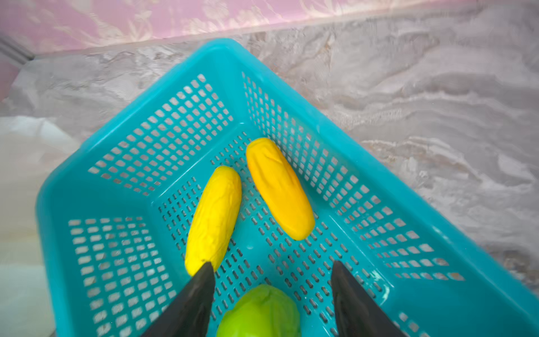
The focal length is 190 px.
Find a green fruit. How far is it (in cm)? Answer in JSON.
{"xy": [264, 315], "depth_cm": 16.9}
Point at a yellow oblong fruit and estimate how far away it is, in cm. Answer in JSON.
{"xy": [276, 179], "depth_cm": 22.1}
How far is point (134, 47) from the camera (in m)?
0.440
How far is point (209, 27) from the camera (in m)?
0.413
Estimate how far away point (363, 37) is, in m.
0.323
